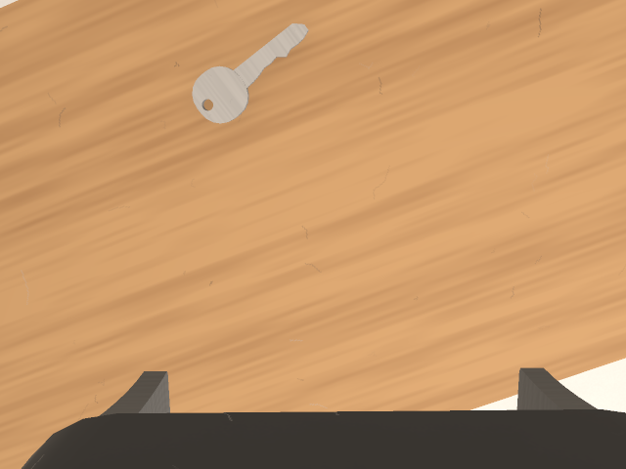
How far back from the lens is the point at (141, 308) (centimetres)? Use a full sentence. The range from the camera to the point at (141, 308) is 23.5 centimetres.
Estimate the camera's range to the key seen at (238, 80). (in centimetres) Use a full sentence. Relative to the camera, the key seen at (238, 80) sits at a depth of 21.1 centimetres.
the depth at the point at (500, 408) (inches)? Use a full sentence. The estimated depth of the point at (500, 408) from the camera is 9.5 inches.
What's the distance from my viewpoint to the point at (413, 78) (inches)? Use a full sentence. The point at (413, 78) is at a depth of 8.4 inches.
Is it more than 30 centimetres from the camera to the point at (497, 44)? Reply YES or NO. NO
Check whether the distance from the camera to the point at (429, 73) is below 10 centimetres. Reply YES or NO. NO
